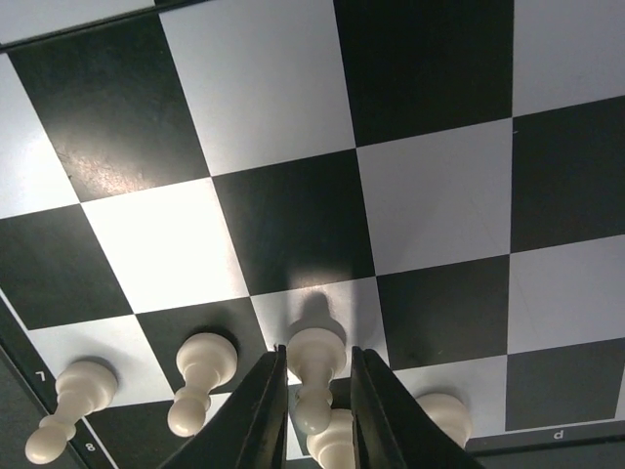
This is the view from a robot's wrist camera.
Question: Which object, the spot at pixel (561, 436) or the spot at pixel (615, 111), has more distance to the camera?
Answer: The spot at pixel (561, 436).

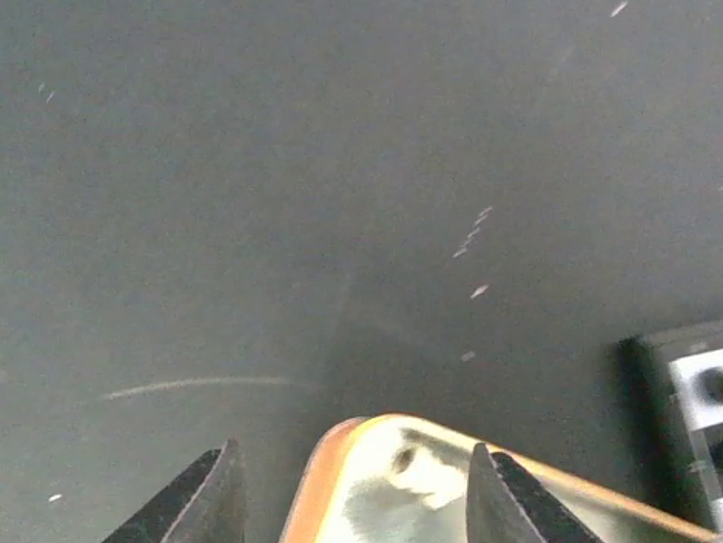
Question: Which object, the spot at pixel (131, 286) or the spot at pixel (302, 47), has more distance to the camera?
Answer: The spot at pixel (302, 47).

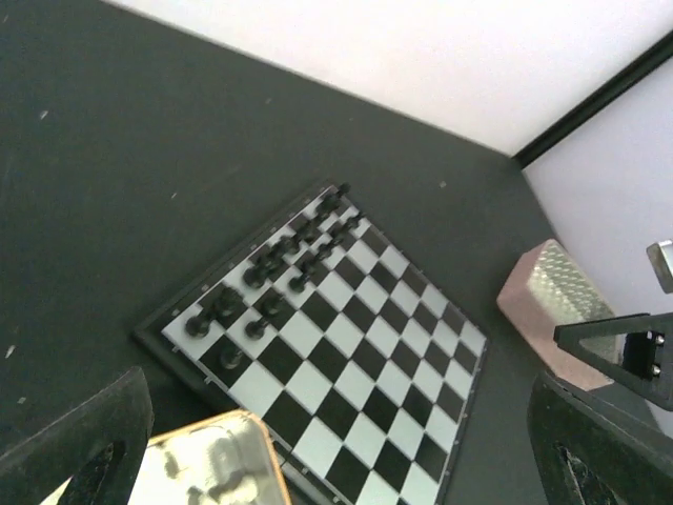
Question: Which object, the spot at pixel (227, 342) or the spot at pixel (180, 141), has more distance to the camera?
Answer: The spot at pixel (180, 141).

